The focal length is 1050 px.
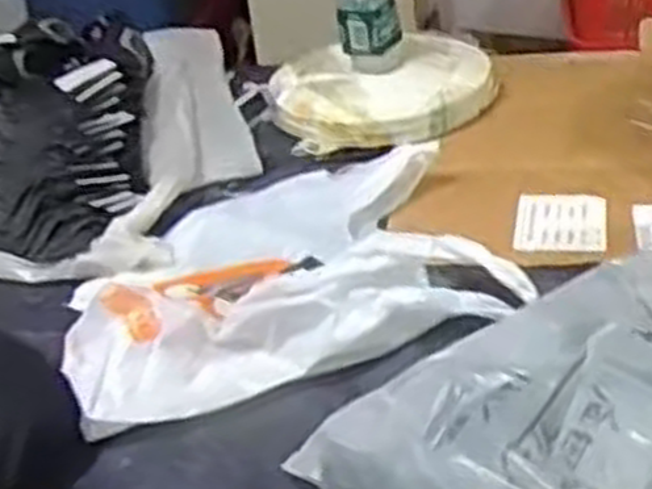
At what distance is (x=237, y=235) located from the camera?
0.918 metres

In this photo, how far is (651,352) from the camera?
60.4cm

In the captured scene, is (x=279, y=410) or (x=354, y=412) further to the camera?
(x=279, y=410)

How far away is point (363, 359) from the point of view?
749 mm

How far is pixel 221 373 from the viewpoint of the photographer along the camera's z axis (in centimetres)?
75.2

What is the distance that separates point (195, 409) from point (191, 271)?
0.613 feet

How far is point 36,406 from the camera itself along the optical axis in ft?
2.297

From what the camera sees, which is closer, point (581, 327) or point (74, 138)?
point (581, 327)

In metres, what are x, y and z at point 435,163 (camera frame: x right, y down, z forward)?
(0.100, -0.074, 0.956)

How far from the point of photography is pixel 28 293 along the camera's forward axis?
918mm

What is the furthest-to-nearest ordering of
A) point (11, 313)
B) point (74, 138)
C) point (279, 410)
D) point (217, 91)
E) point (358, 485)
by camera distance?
point (217, 91), point (74, 138), point (11, 313), point (279, 410), point (358, 485)

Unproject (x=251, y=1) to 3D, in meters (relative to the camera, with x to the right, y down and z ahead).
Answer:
(-0.166, -0.552, 2.409)

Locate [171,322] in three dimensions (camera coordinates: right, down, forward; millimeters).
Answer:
(-104, 53, 764)

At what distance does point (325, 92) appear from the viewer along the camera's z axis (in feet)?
3.616

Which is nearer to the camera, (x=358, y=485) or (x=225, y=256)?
(x=358, y=485)

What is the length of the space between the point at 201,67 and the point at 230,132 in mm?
134

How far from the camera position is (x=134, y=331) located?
0.770 m

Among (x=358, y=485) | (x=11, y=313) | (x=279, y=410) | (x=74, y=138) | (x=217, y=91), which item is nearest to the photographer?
(x=358, y=485)

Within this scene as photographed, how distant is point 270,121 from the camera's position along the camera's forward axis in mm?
1168

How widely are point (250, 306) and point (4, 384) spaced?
0.527ft

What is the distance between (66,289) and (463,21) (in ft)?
6.039

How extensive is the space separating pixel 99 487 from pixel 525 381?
0.276m

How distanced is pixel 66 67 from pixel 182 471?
521mm
